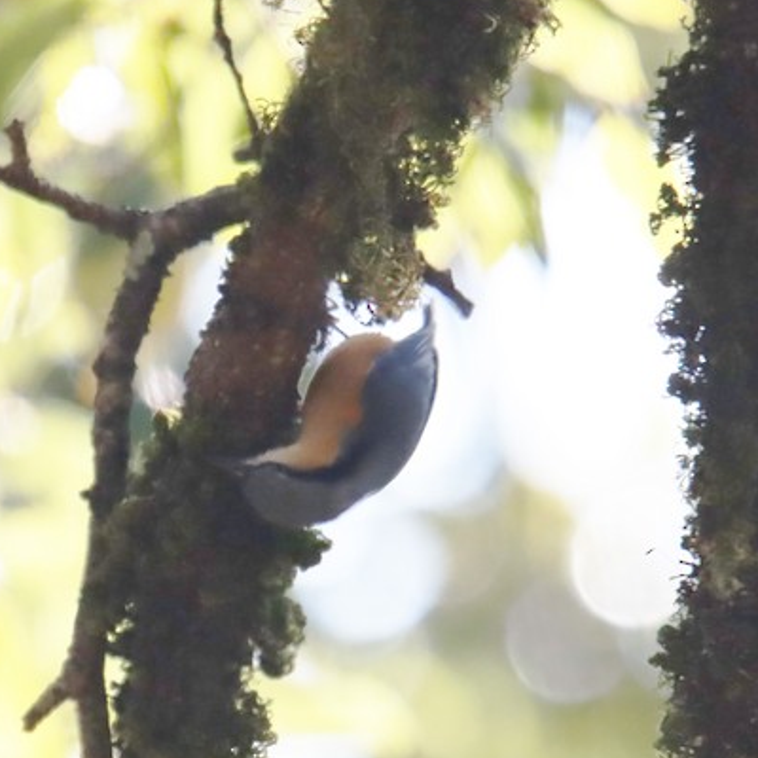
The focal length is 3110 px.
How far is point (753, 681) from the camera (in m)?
1.061
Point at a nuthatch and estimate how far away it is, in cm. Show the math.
Pixel: (347, 431)
Opposite edges: (268, 520), (431, 309)
Apparent span = √((431 − 268)² + (520 − 309)²) = 267 px
Actual span ≈ 10.1 cm
Depth = focal length × actual span ÷ apparent span = 3110 × 10.1 ÷ 267 = 117.6 cm
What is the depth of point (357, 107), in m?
1.116
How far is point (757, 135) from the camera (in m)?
1.050
